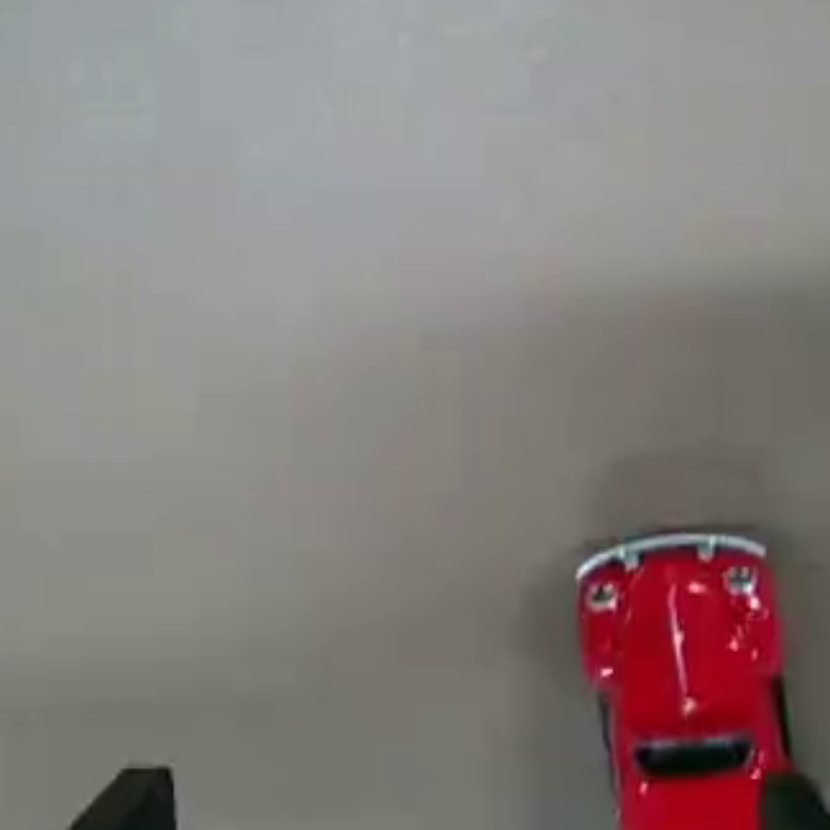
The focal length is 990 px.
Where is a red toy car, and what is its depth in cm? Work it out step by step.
Location: (678, 606)
Opposite edges: (612, 764), (787, 742)
Size in pixels = √((787 − 612)² + (764 − 742)²) = 176 px
Real size ≈ 4.0 cm
Distance = focal length × real size ÷ size in pixels = 990 × 4.0 ÷ 176 = 22.5 cm
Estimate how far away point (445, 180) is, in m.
0.22
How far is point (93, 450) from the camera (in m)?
0.25
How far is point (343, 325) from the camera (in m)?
0.23
